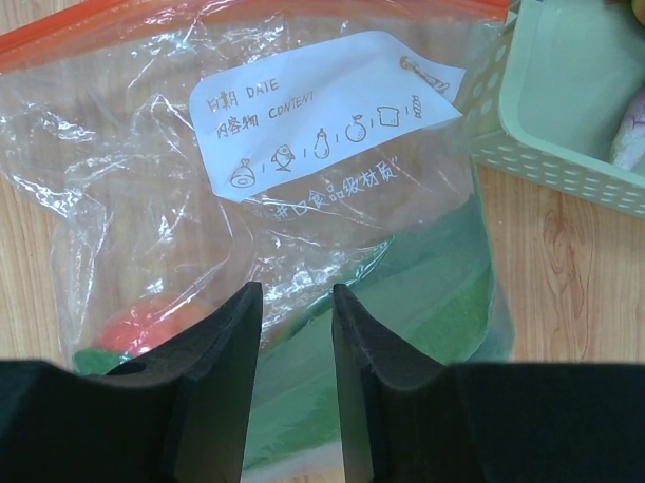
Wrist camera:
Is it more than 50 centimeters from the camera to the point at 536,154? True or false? False.
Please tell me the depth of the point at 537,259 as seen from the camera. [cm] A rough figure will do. 29 centimeters.
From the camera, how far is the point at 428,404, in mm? 42 millimeters.
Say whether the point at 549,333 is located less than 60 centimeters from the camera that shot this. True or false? True.
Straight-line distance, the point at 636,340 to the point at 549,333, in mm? 78 millimeters.
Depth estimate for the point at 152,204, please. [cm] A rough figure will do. 24 centimeters.
